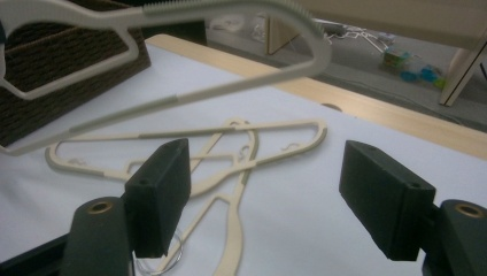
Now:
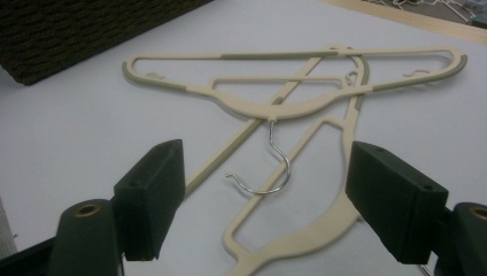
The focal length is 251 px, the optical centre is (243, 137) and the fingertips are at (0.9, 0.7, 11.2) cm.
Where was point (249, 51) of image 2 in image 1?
[164, 129]
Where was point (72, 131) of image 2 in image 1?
out of view
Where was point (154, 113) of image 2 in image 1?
[72, 201]
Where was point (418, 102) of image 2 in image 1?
[291, 172]
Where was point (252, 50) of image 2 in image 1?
[166, 127]
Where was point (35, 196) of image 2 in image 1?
out of view
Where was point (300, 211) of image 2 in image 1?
out of view
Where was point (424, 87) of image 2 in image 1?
[298, 157]
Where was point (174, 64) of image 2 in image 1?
[95, 147]
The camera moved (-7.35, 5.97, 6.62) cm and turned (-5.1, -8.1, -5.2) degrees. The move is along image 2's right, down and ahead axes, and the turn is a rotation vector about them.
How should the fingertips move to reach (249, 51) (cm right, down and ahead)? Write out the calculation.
In image 1: (164, 129)
Lens distortion: small
Without the rotation = (164, 129) rotated by (5.1, 8.1, 5.2) degrees = (203, 102)
Shift in y = 102 - 51 = 51 px
Pixels from centre = 102 - 137 = -35 px
Depth = (focal length * move down - pixels from centre * move ahead) / shift = (251 * 5.97 - (-35) * 6.62) / 51 = (1498.47 - (-231.7)) / 51 = 1730.17 / 51 = 33.9 cm
Right of the camera ≈ 0.9 cm
Down from the camera ≈ -11.8 cm
From the fingertips = (right, down, depth) - fingertips = (0.9, -11.8, 33.9) - (0.9, 0.7, 11.2) = (0.0, -12.5, 22.7) cm
If I closed now, would that point be between the fingertips? no
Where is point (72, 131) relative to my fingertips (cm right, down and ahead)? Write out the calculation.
In image 1: out of view, so can't triangulate
Estimated depth ≈ 26.8 cm
Right of the camera ≈ -18.4 cm
Down from the camera ≈ -0.7 cm
From the fingertips = (right, down, depth) - fingertips = (-18.4, -0.7, 26.8) - (0.9, 0.7, 11.2) = (-19.3, -1.4, 15.6) cm
If I closed now, would that point be between the fingertips? no
